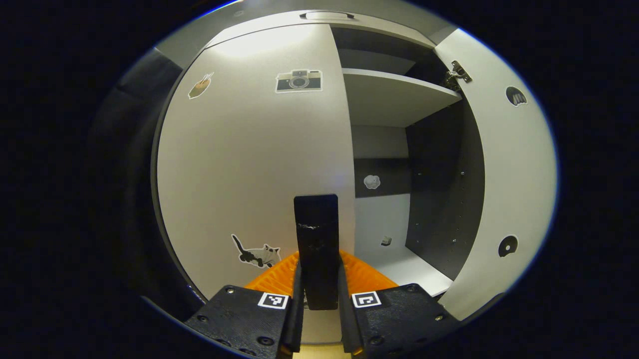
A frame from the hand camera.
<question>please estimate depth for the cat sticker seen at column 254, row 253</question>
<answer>14.2 cm</answer>
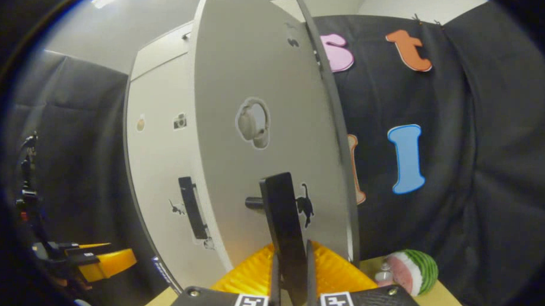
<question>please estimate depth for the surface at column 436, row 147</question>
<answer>53.3 cm</answer>
